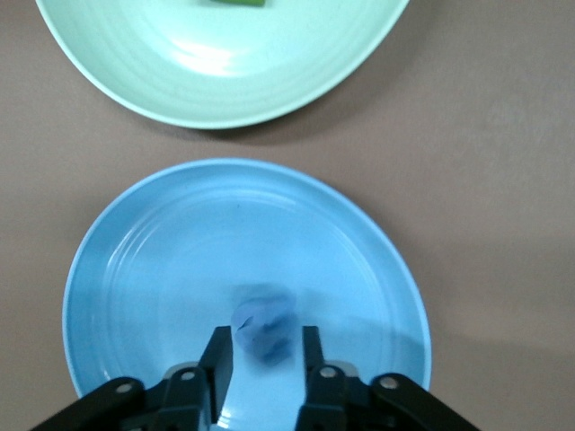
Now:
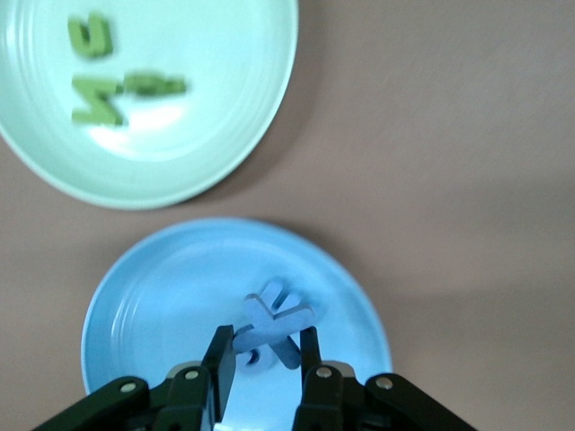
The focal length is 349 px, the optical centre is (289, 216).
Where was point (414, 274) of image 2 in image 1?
[495, 281]
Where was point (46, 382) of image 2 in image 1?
[28, 291]
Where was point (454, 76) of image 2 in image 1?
out of view
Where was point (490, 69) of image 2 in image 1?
out of view
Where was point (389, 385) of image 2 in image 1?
on the gripper
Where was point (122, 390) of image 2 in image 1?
on the gripper
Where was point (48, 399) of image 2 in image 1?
[25, 310]
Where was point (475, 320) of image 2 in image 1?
[554, 356]
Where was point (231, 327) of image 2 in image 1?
on the gripper
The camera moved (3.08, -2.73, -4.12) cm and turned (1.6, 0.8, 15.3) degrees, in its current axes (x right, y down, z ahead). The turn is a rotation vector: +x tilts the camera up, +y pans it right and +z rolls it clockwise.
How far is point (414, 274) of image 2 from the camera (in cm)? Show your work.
Match in image 1: (495, 281)
Lens distortion: small
With the camera's turn undone = (495, 281) rotated by (-1.6, -0.8, -15.3) degrees = (500, 235)
Parallax in x = 500 - 414 = 86 px
Pixels from centre = 500 - 289 = 211 px
Depth = (focal length * move right - pixels from centre * move ahead) / parallax = (349 * 3.08 - 211 * (-4.12)) / 86 = (1074.92 - (-869.32)) / 86 = 1944.24 / 86 = 22.6 cm
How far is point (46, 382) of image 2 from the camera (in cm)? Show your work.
Match in image 1: (28, 291)
Lens distortion: small
With the camera's turn undone = (28, 291) rotated by (-1.6, -0.8, -15.3) degrees = (49, 370)
Parallax in y = 370 - 382 = -12 px
Pixels from centre = 370 - 216 = 154 px
Depth = (focal length * move down - pixels from centre * move ahead) / parallax = (349 * (-2.73) - 154 * (-4.12)) / (-12) = (-952.77 - (-634.48)) / (-12) = -318.29 / (-12) = 26.5 cm
